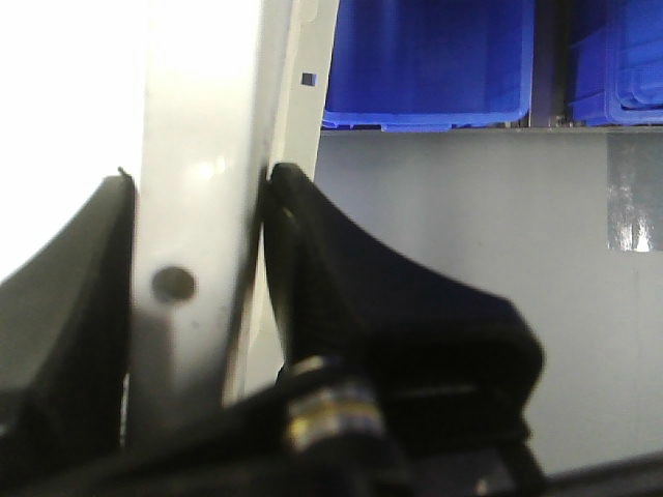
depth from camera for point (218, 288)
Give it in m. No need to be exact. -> ~0.09 m
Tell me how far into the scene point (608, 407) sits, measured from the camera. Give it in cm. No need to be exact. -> ~96 cm
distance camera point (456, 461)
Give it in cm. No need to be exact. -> ~6 cm
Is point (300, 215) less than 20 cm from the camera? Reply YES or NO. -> YES
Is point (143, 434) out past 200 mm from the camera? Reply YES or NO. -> NO
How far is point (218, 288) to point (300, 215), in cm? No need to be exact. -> ~2 cm
